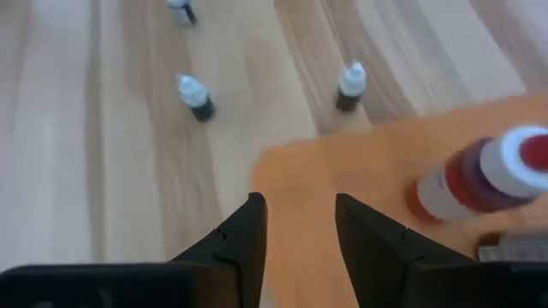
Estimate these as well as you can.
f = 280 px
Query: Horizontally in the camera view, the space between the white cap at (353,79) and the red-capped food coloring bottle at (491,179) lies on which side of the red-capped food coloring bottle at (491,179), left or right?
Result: left
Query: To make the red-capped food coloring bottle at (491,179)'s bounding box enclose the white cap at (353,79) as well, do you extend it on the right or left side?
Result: left
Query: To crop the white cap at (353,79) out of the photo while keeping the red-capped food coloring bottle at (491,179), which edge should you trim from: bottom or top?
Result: top
